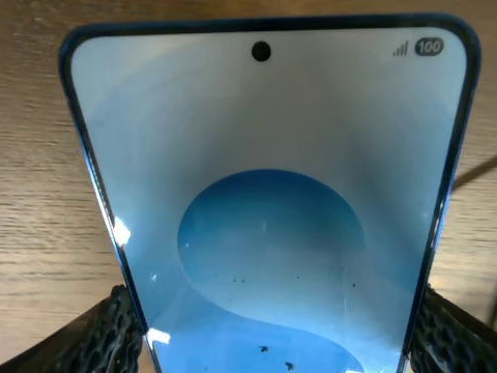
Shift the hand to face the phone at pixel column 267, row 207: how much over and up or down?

0.001 metres to the left and 0.036 metres up

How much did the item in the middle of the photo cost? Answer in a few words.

Can't tell from the photo.

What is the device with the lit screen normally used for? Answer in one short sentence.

It is normally used for calling, messaging and running apps.

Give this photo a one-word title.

Smartphone

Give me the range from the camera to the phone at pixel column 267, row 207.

about 0.073 metres

